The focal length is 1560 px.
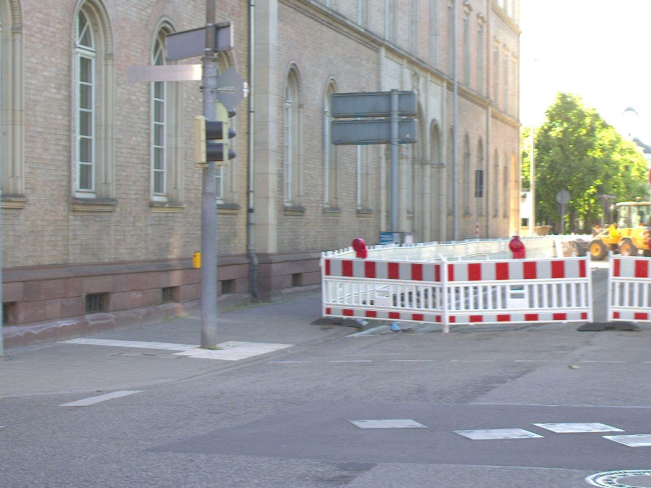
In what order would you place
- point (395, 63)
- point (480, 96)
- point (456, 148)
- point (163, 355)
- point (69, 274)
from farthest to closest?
point (480, 96)
point (456, 148)
point (395, 63)
point (69, 274)
point (163, 355)

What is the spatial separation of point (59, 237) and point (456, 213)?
28.5m

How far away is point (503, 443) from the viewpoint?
10.6 metres

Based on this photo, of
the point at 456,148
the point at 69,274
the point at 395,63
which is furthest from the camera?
the point at 456,148

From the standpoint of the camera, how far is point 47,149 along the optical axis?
19.5m

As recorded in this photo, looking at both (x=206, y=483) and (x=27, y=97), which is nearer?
(x=206, y=483)

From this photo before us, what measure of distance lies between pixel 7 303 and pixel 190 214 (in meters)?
8.15

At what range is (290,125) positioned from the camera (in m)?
29.0

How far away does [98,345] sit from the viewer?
19.2 meters

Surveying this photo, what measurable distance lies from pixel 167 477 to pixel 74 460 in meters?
0.92

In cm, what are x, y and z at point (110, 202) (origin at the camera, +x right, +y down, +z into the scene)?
(-293, -57, 2127)

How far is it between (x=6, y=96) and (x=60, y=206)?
169cm

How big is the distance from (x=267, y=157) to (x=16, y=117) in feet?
32.5

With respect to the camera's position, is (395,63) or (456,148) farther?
(456,148)

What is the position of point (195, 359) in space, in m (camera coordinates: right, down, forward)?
(-1.48, 1.31, 17.76)

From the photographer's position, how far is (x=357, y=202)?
34727 millimetres

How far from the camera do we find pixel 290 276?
28680 millimetres

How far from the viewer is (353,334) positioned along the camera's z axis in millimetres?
22822

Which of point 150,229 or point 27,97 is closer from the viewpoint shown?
point 27,97

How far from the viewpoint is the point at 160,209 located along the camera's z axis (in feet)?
76.7

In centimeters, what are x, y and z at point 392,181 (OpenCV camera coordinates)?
(166, -153, 3840)

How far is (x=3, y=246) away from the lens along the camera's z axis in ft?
60.1

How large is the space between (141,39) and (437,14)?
23018 millimetres
